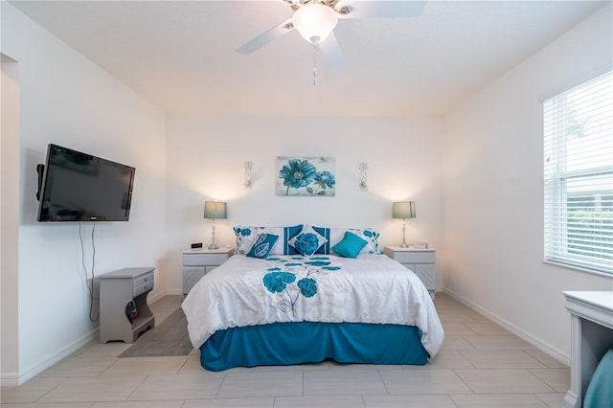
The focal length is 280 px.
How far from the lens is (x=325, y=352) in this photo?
7.56 ft

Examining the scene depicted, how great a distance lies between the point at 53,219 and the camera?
7.06 ft

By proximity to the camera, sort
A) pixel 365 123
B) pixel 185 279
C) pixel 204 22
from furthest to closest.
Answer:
pixel 365 123
pixel 185 279
pixel 204 22

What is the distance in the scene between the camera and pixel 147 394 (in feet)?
6.40

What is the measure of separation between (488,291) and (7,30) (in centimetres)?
506

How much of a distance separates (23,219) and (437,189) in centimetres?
481

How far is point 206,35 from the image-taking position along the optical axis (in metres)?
2.38

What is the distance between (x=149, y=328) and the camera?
299 centimetres

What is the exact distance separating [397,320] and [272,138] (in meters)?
3.12

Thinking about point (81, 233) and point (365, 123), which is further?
point (365, 123)

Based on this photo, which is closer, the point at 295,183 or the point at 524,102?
the point at 524,102

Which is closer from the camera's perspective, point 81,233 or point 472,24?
point 472,24

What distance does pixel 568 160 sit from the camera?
2.39 metres

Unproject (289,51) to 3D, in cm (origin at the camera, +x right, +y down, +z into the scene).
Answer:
(-16, -141, 260)

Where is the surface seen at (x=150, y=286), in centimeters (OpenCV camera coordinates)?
(-167, 89, 301)

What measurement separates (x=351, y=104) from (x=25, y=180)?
11.5 ft

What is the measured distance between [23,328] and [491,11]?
13.8 ft

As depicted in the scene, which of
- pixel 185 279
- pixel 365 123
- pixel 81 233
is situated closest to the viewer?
pixel 81 233

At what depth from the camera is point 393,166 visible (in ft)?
14.5

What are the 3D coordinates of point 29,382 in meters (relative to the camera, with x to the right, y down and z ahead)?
(-2.06, 1.32, 2.08)

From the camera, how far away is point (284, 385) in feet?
6.70

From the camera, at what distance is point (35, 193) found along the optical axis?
87.1 inches

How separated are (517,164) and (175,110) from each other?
4447mm
